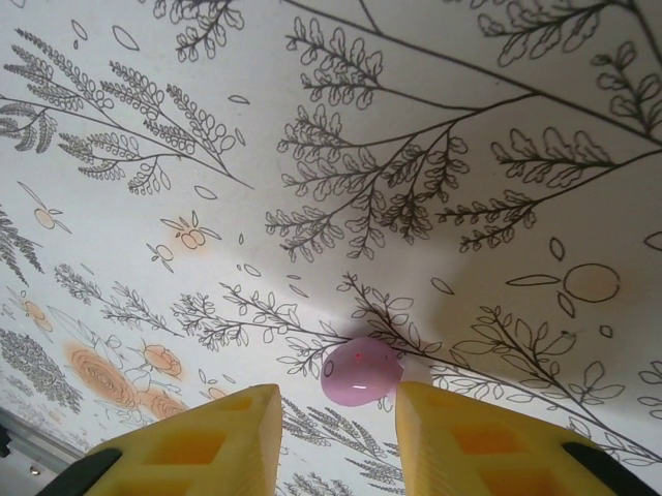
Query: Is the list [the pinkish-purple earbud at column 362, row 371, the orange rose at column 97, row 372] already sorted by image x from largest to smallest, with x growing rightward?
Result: Yes
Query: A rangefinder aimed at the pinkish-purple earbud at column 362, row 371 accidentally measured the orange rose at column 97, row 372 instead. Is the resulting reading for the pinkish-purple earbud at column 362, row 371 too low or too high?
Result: Too high
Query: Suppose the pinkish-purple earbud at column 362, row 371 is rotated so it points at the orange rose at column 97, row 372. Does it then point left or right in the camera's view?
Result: Left
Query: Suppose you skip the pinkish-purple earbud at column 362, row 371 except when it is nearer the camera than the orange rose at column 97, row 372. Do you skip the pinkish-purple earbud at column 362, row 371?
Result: No
